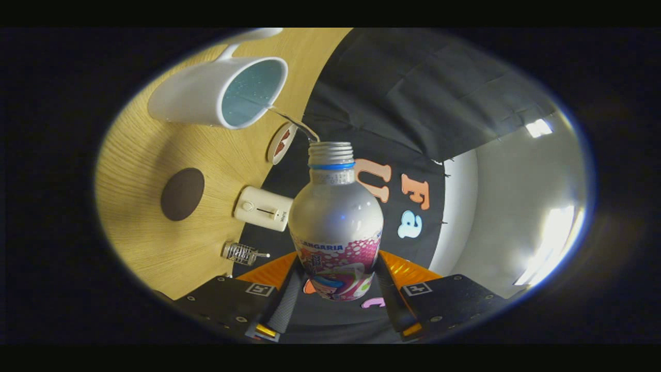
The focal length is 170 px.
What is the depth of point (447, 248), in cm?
124.1
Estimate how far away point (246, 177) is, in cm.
46.2
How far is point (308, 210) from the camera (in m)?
0.10
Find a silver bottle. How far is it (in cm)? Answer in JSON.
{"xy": [336, 215], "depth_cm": 9.4}
